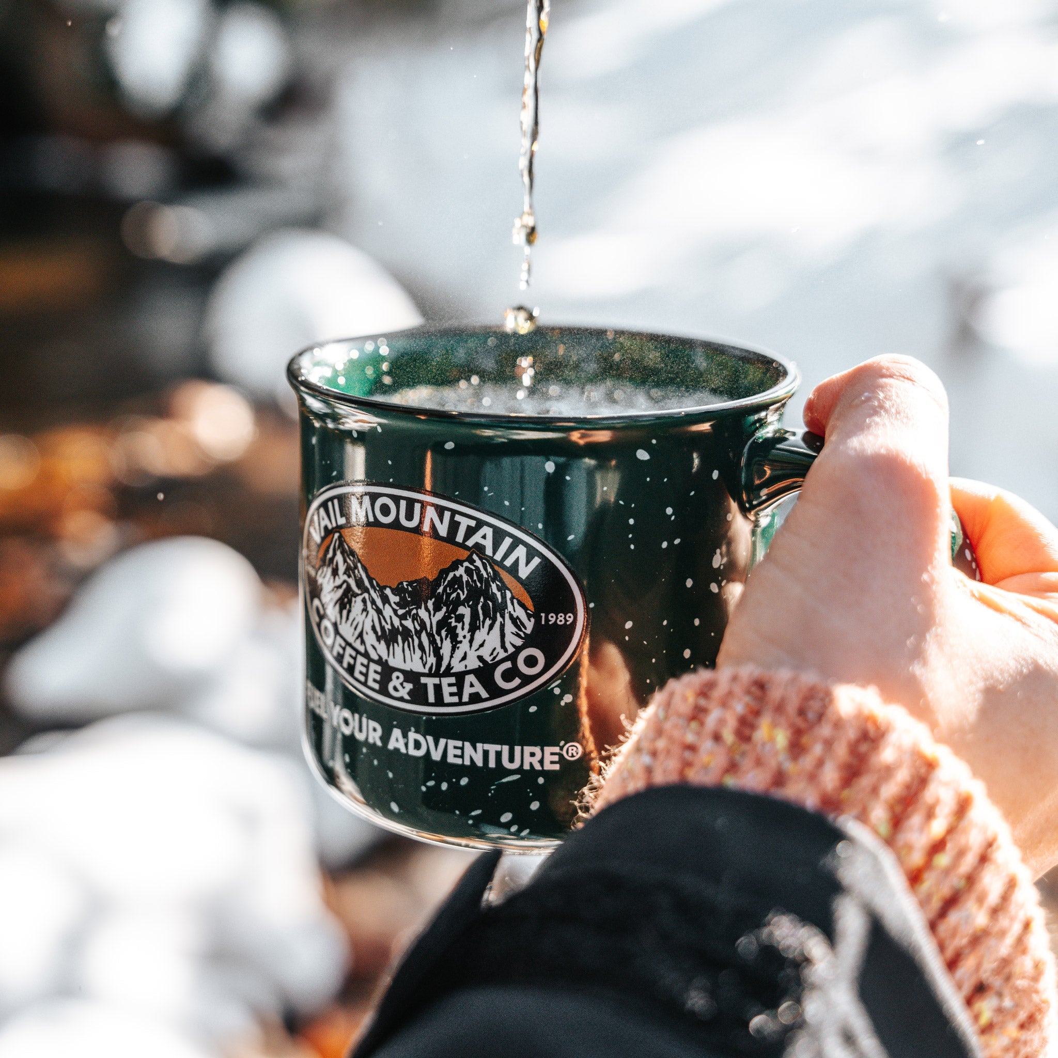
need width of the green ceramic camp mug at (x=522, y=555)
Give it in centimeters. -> 8.9 cm
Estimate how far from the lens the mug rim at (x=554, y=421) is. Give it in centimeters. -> 25.1 cm
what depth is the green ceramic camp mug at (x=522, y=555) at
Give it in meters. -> 0.256 m
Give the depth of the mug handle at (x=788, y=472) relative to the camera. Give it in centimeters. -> 27.0 cm
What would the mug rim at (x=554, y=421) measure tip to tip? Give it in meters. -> 0.091 m
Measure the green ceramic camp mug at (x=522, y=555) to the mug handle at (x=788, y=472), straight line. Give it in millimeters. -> 52 mm
